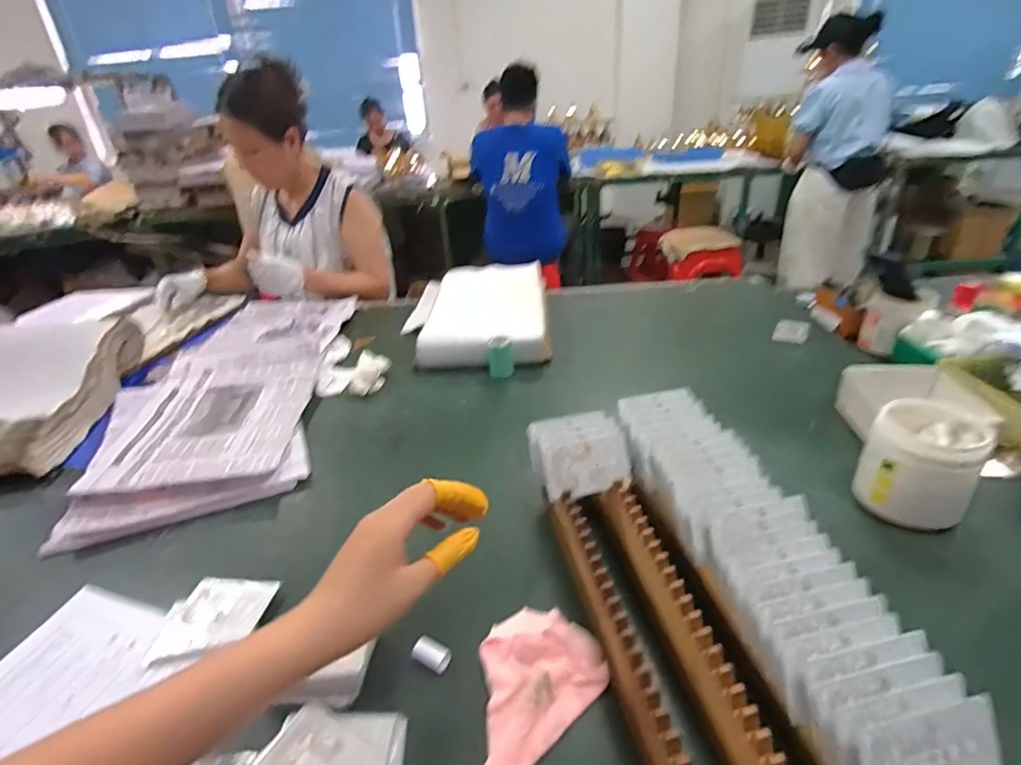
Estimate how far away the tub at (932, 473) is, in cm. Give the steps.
Edges: (948, 403), (894, 524)
Actual size ≈ 13.9 cm
Apparent size = √((948 − 894)² + (524 − 403)²) = 133 px
Focal length ≈ 510 px
Distance = focal length × actual size / apparent size = 510 × 13.9 / 133 = 53.3 cm
